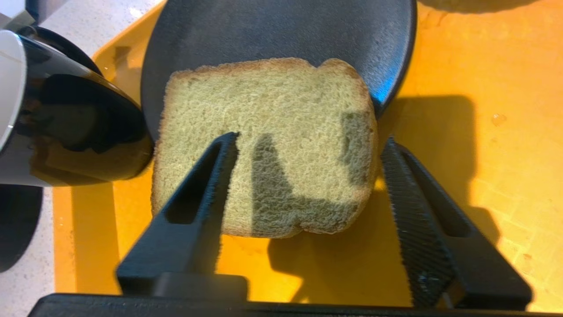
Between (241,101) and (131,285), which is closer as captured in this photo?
(131,285)

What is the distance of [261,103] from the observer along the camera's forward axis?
164mm

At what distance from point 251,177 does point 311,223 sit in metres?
0.04

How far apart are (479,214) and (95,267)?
265mm

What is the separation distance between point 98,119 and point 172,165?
6.2cm

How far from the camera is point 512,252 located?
134mm

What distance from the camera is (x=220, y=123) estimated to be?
0.17m

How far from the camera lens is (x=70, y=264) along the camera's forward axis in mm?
214

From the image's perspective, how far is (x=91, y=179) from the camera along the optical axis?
0.21 meters

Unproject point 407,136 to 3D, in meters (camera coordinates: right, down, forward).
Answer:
(0.071, -0.013, 0.163)

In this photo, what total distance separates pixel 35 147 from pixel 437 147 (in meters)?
0.22

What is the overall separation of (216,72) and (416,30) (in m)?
0.12

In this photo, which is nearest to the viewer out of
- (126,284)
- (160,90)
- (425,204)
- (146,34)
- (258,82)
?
(126,284)

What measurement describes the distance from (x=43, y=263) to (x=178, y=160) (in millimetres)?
222

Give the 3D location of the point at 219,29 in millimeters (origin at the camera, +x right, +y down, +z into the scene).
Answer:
(-50, -102, 221)

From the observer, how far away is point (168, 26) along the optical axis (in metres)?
0.23

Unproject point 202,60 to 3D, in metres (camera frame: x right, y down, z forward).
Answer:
(-0.063, -0.077, 0.221)

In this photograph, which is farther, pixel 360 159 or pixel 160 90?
pixel 160 90

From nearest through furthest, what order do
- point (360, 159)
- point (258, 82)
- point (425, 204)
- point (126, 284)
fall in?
point (126, 284) → point (425, 204) → point (360, 159) → point (258, 82)

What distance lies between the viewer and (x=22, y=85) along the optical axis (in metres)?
0.15

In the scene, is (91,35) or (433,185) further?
(91,35)

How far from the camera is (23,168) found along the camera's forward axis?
16.1 cm

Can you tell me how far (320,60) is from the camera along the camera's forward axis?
0.586 ft
